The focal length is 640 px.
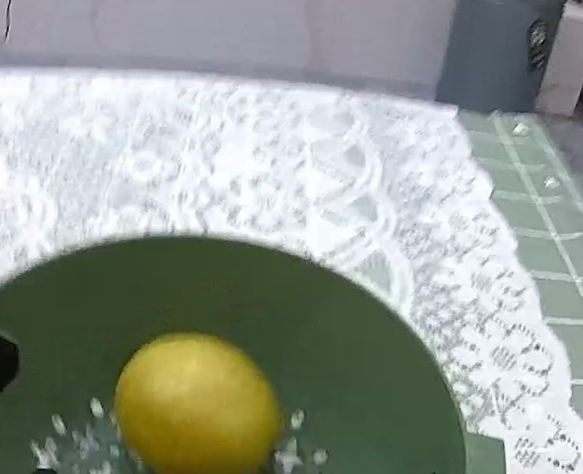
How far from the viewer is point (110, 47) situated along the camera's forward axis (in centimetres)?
159.2

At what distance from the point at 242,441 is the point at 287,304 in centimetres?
6.5

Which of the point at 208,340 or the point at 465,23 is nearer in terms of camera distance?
the point at 208,340

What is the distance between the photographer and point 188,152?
493 mm

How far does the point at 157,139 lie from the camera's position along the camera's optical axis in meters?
0.507

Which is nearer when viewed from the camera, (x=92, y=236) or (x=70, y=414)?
(x=70, y=414)

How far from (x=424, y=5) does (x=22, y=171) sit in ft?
4.333

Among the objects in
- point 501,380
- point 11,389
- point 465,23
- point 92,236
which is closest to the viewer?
point 11,389

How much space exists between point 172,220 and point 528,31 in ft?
3.908

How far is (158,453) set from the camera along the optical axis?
23.8 cm

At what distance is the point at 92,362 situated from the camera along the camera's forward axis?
28.0 centimetres

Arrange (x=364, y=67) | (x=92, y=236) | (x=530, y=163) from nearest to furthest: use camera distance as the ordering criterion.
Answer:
1. (x=92, y=236)
2. (x=530, y=163)
3. (x=364, y=67)

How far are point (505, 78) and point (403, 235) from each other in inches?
44.45

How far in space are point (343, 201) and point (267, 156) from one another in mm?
75

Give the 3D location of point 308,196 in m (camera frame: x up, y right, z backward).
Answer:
(0.029, 0.012, -0.464)

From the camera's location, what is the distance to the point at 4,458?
23.8 cm

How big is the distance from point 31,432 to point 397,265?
0.800 ft

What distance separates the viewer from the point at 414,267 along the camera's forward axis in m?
0.413

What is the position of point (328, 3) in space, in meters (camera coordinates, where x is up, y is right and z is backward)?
(0.579, 0.098, -1.544)

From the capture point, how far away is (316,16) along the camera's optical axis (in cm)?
156.3

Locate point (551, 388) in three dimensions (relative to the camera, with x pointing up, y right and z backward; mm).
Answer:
(-82, 149, -344)

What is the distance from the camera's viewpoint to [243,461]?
242 millimetres

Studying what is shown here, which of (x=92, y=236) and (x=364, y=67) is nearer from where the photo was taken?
(x=92, y=236)
